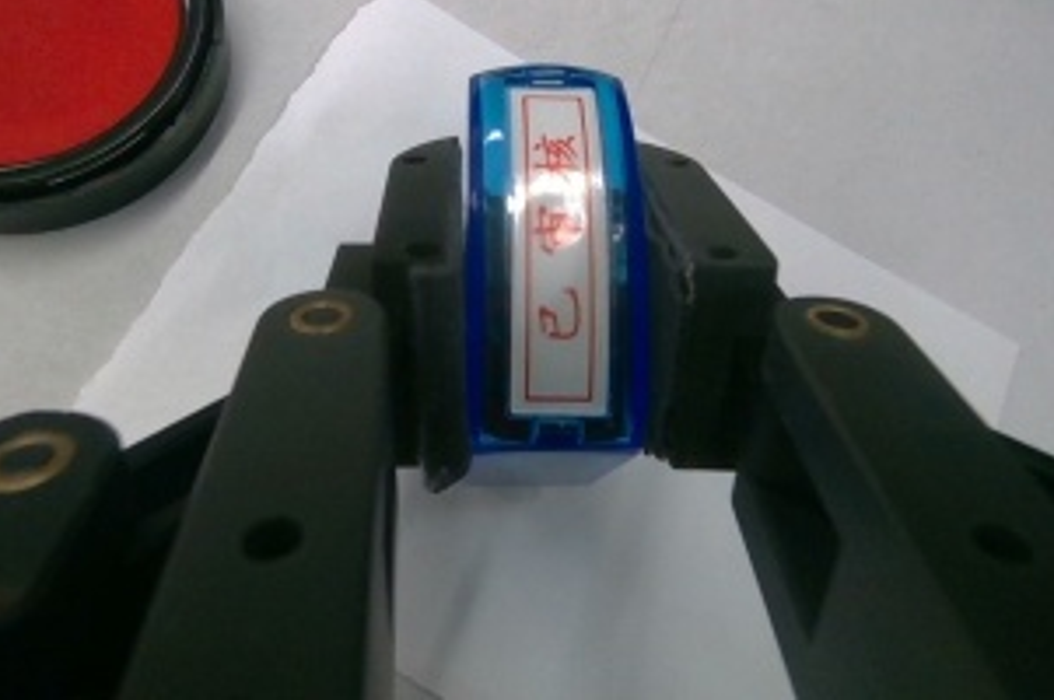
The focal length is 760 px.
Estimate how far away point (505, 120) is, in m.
0.083
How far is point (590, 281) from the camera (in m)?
0.078
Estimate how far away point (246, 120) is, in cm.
13.9
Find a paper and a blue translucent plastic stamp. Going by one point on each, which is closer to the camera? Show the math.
Paper: at (583, 596), depth ≈ 12.3 cm
Blue translucent plastic stamp: at (555, 236), depth ≈ 7.8 cm
Comparison: 7.8 < 12.3
Answer: blue translucent plastic stamp
